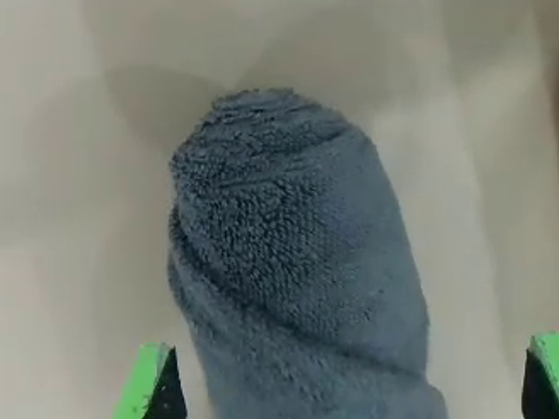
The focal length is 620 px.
Prompt: Which is more close to camera, point (529, 4) or point (311, 363)?
(A) point (311, 363)
(B) point (529, 4)
Response: (A)

Prompt: Of the two, the dark grey towel at (311, 343) and point (372, 106), which is closest to the camera?
(A) the dark grey towel at (311, 343)
(B) point (372, 106)
Response: (A)

Prompt: Find the distance between point (553, 402) and the dark grey towel at (311, 343).
(A) 1.7 inches
(B) 3.0 inches
Response: (B)

Prompt: Depth reading at point (128, 36)?
(A) 13.4 inches
(B) 8.4 inches
Response: (B)

Prompt: How far would I have to move to get from point (404, 104) to point (372, 106) in a straight line? Use inches.
Response: 0.6 inches.

Prompt: Is point (428, 65) less than 19 inches out from the lens?
(A) No
(B) Yes
Response: (B)

